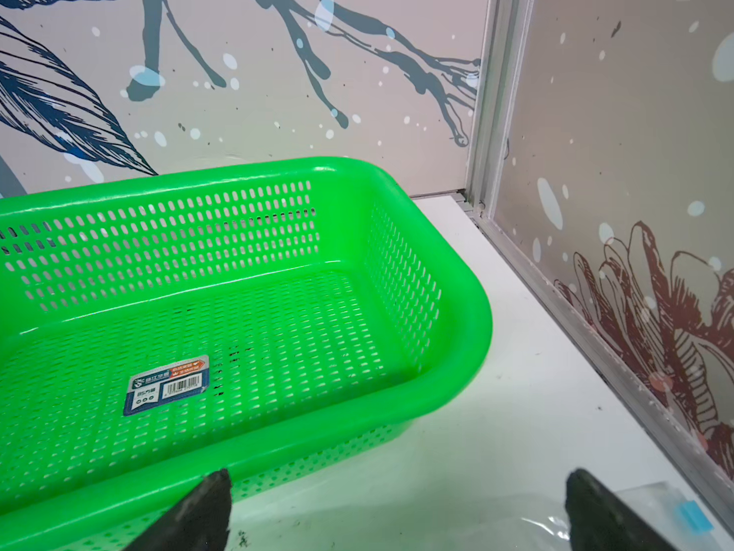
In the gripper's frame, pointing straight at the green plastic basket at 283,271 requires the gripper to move down.
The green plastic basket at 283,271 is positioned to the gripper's left.
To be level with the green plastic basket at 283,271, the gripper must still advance 9.9 in.
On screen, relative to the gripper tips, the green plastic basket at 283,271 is higher.
